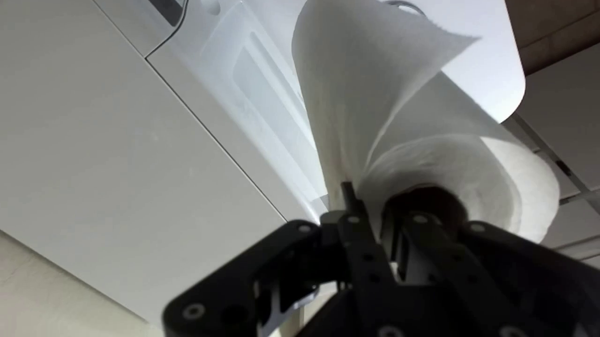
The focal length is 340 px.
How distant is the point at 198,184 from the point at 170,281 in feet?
0.70

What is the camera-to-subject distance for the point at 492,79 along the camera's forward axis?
2.075 ft

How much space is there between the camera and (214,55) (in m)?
0.37

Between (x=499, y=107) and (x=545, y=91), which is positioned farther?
(x=545, y=91)

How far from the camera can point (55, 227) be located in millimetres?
457

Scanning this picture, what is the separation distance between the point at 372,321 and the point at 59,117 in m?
0.39

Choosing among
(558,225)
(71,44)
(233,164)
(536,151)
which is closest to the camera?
(71,44)

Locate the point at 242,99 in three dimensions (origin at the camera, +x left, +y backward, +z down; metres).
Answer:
(0.067, -0.383, -0.078)

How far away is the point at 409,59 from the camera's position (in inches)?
6.10

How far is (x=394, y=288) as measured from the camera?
0.09m

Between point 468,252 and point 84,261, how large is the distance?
55.7 cm

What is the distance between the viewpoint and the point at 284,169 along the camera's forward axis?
1.338 ft

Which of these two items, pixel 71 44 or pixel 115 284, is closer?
pixel 71 44

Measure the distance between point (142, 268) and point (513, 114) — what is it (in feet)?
3.96

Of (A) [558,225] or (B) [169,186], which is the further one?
(A) [558,225]

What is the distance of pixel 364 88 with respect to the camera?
16.7 cm

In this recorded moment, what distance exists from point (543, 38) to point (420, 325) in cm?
152.5

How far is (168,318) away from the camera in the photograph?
7.9 centimetres

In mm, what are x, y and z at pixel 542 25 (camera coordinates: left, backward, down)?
(-845, -1216, -510)

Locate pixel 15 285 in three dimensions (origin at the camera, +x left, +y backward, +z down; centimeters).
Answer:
(41.0, -49.2, 16.6)

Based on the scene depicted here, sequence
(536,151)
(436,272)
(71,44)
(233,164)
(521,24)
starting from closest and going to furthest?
(436,272)
(71,44)
(233,164)
(536,151)
(521,24)

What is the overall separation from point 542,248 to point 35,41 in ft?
1.28

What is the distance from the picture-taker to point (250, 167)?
39.3 cm
